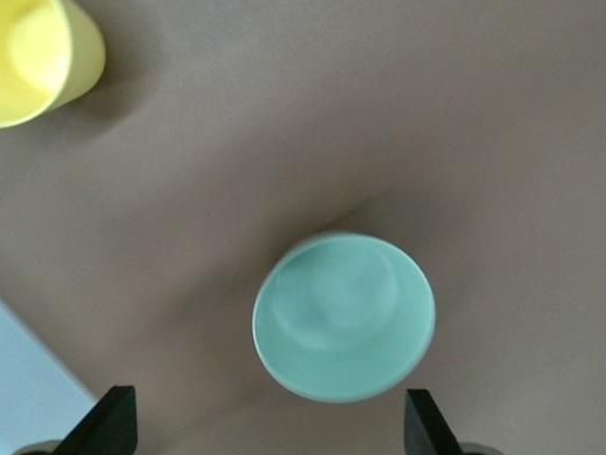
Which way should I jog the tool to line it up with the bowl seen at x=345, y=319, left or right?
right
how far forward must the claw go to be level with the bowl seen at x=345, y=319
18.0 cm
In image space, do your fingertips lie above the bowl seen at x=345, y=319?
no
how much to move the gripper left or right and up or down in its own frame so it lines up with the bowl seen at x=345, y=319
right by 4.3 cm, down by 2.6 cm
